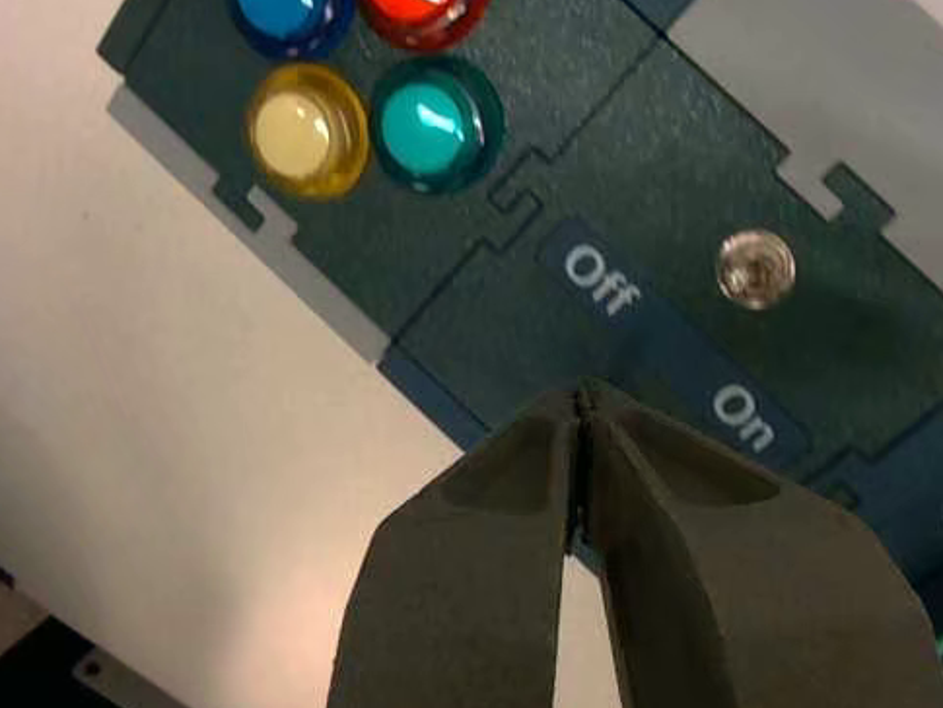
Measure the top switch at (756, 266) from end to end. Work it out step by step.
Actual size ~ 1.8 cm
Edge pixels: (756, 230), (756, 310)
Apparent size = 310 - 230 = 80 px
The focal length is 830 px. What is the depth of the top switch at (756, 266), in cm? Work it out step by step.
Depth = focal length * actual size / apparent size = 830 * 1.8 / 80 = 18.7 cm
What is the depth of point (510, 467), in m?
0.098
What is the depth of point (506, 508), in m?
0.088
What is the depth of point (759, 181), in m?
0.175
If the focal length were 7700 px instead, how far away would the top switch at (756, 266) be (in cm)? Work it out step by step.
Depth = focal length * actual size / apparent size = 7700 * 1.8 / 80 = 173.2 cm
